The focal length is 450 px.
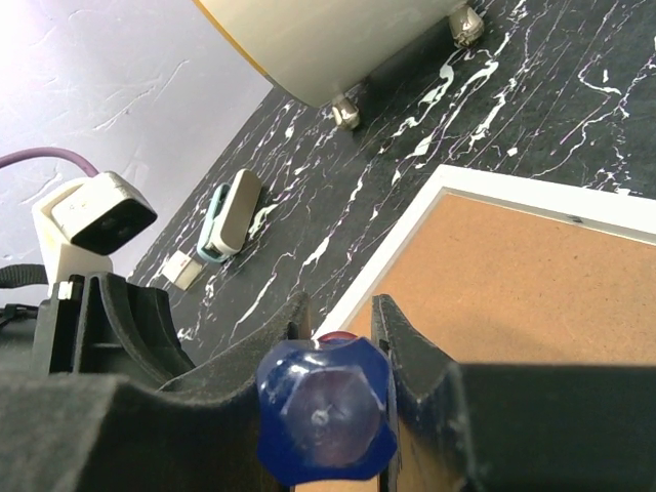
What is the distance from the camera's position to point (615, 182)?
0.646 feet

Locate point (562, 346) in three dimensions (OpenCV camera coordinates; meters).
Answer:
(0.090, 0.039, 0.163)

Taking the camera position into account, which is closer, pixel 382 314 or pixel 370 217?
pixel 382 314

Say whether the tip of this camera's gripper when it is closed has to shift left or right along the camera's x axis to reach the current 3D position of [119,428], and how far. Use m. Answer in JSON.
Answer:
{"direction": "left", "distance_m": 0.022}

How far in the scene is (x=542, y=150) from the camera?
240 mm

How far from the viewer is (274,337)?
0.334ft

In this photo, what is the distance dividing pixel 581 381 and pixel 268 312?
31.5 cm

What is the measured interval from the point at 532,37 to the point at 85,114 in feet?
1.808

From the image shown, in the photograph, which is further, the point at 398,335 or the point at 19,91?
the point at 19,91

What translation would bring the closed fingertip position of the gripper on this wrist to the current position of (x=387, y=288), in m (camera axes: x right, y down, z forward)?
(0.030, 0.005, 0.101)

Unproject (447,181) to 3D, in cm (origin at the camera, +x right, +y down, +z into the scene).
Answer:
(7.3, -3.9, 26.6)

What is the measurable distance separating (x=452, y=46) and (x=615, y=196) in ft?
0.826

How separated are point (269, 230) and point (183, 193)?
0.313 m

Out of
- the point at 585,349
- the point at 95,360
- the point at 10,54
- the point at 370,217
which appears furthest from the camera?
the point at 10,54

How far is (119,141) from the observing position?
630 millimetres

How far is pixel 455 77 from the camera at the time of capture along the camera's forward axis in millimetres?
347

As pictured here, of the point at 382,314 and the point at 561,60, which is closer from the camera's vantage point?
the point at 382,314

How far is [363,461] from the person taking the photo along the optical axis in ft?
0.270

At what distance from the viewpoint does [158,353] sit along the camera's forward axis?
0.269 metres

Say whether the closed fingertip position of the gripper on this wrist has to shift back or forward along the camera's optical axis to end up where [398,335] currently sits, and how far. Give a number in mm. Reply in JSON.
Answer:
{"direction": "back", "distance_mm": 49}

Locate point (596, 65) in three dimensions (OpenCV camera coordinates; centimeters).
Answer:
(15.8, -10.7, 24.9)

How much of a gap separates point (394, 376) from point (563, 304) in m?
0.123

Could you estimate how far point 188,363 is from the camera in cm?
28.1

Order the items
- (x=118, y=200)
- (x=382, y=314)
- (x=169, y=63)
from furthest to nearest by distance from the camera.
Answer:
(x=169, y=63)
(x=118, y=200)
(x=382, y=314)

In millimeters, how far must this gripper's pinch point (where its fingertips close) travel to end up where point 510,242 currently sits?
105

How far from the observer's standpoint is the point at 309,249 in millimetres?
350

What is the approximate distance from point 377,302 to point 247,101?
64.1cm
